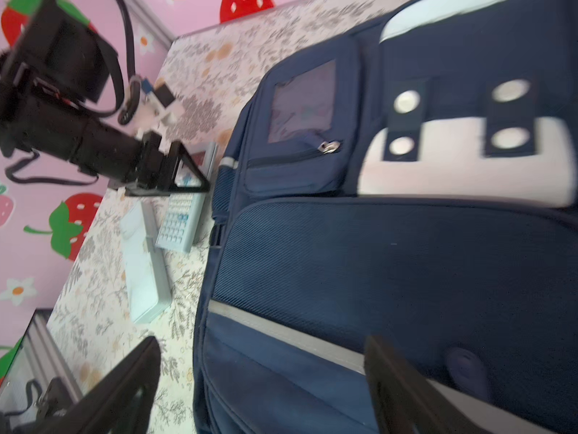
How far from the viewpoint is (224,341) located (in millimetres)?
205

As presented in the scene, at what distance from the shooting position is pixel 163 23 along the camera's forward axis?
58.4 centimetres

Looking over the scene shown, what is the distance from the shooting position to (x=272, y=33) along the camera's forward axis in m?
0.422

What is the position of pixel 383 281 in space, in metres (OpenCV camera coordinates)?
(0.061, 0.039, 0.168)

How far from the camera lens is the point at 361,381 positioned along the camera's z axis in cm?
15.3

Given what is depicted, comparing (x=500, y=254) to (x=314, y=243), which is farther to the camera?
(x=314, y=243)

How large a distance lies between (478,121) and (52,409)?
672 millimetres

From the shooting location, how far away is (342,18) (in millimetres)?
357

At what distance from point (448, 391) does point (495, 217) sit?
0.295 feet

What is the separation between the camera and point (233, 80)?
43.5 cm

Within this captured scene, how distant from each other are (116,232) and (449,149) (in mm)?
555

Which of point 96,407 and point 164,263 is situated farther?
point 164,263

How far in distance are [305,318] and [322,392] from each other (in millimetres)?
44

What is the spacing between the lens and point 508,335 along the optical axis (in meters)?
0.130

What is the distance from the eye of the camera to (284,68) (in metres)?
0.294

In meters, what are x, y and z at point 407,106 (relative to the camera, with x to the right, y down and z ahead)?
(0.092, -0.082, 0.202)

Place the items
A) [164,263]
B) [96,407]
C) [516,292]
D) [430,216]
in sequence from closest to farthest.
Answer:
[96,407], [516,292], [430,216], [164,263]

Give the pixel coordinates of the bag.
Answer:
[408, 263]
